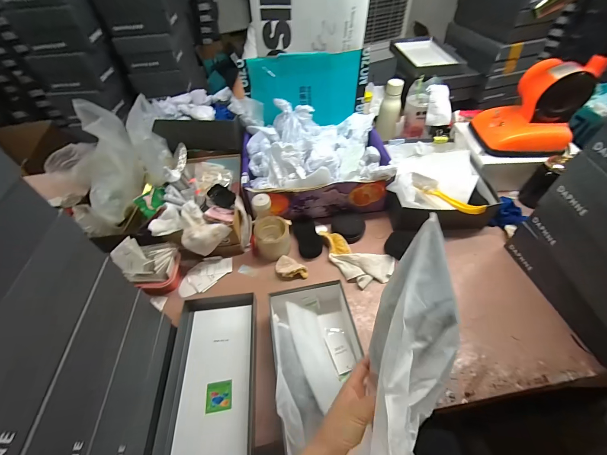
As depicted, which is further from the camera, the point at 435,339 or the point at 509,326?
the point at 509,326

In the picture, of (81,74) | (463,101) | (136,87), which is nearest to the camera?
(81,74)

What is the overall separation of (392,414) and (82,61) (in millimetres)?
1040

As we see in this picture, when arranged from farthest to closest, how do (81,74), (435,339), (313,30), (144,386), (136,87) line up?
1. (136,87)
2. (81,74)
3. (313,30)
4. (144,386)
5. (435,339)

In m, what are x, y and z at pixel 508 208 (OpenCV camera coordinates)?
(0.546, -0.050, 0.713)

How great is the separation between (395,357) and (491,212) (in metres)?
0.630

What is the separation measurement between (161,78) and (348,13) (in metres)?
0.629

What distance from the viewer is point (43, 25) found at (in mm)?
676

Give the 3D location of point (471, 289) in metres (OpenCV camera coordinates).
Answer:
(0.409, 0.152, 0.649)

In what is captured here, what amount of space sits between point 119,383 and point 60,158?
0.726 m

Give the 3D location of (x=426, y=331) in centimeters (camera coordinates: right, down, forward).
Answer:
(13.5, 11.5, 29.4)

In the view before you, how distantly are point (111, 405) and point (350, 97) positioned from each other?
860 mm

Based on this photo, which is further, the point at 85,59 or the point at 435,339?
the point at 85,59

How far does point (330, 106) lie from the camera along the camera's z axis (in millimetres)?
794

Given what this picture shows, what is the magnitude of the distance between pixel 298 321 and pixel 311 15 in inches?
28.26

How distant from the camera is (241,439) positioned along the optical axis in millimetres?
471

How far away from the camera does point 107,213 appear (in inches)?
25.31

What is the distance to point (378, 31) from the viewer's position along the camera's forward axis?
2.108 m

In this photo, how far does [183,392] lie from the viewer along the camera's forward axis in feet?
1.706

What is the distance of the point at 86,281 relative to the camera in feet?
1.135

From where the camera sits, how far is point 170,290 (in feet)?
2.137

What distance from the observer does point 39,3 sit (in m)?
0.650

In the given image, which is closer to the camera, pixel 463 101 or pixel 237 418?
pixel 237 418
